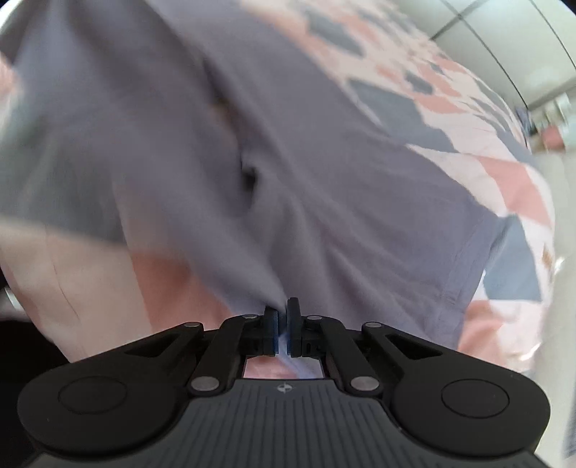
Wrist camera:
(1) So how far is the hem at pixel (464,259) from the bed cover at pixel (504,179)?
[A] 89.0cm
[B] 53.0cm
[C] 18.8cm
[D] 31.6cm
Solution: [C]
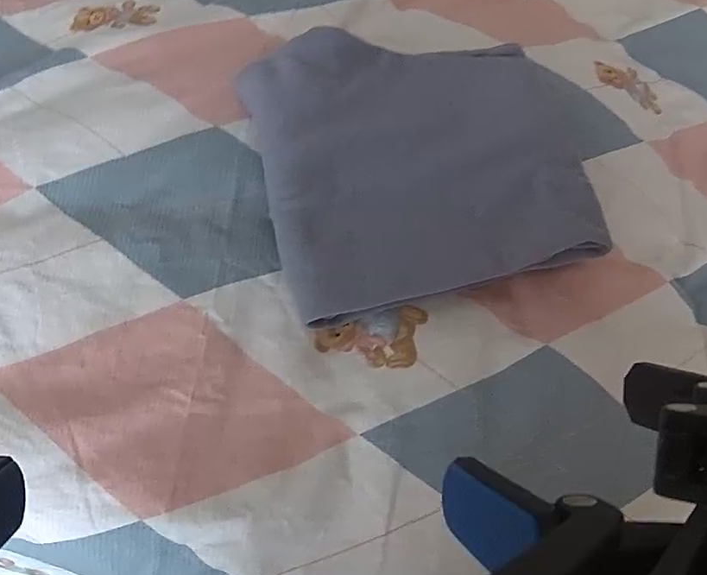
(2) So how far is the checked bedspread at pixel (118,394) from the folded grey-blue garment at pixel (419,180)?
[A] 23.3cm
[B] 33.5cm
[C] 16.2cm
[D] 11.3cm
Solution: [A]
